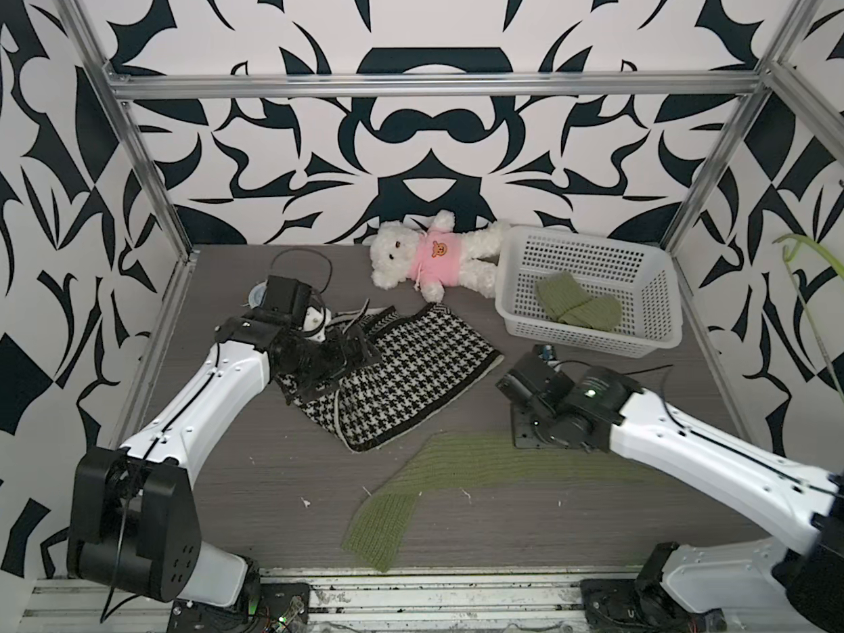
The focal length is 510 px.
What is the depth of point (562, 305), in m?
1.075
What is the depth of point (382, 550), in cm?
80.5
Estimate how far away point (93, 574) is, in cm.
43.6
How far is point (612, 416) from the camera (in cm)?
53.1
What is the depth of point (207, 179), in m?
1.120
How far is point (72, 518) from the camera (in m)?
0.435
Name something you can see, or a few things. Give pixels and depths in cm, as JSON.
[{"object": "white plastic basket", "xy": [528, 258], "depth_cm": 115.8}, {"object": "white teddy bear pink shirt", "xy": [437, 257], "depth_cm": 109.4}]
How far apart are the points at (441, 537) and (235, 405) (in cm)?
44.7
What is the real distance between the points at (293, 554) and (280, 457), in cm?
16.2
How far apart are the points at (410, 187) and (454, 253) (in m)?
0.182
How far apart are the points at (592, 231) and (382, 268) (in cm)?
52.6
